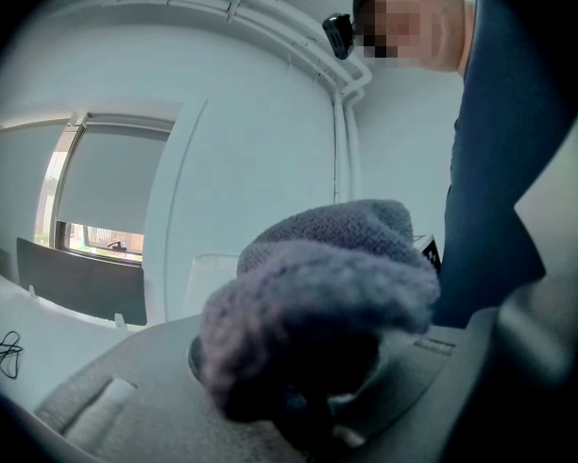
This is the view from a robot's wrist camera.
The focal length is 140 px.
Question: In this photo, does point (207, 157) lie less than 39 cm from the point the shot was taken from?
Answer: No

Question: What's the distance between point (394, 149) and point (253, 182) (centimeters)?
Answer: 129.0 cm or so.

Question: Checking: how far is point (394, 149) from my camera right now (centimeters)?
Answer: Around 103.4 cm.

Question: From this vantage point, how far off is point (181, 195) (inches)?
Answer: Depth: 21.3 in.

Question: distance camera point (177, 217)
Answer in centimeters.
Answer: Its depth is about 53.2 cm.

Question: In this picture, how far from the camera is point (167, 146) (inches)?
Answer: Around 18.3 in.

